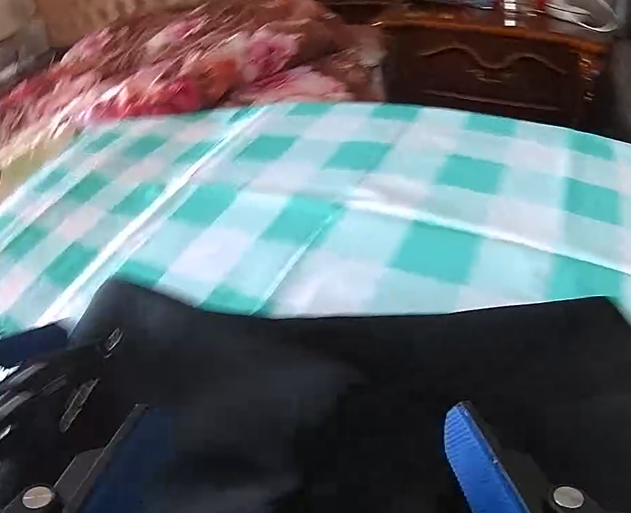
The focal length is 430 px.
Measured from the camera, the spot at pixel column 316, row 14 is 42.9 inches away.
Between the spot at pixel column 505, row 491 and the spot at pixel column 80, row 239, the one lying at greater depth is the spot at pixel column 80, row 239.
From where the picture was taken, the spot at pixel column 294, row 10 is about 44.0 inches away.
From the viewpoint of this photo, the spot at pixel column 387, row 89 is 42.3 inches away.
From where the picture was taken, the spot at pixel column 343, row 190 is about 15.2 inches away.
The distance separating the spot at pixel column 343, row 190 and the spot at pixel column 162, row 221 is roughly 7.2 inches.
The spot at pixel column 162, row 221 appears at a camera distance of 16.2 inches.
